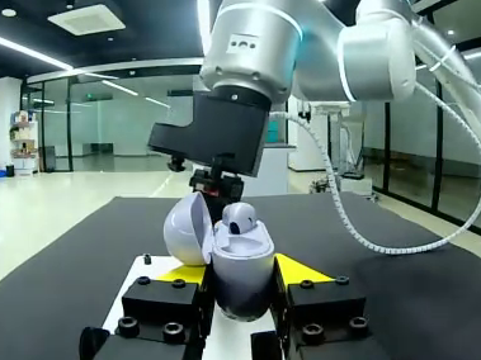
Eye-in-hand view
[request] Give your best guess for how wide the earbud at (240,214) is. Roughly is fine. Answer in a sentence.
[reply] I'd say 16 millimetres.
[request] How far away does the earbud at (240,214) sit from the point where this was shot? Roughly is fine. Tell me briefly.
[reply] Estimated at 124 millimetres.
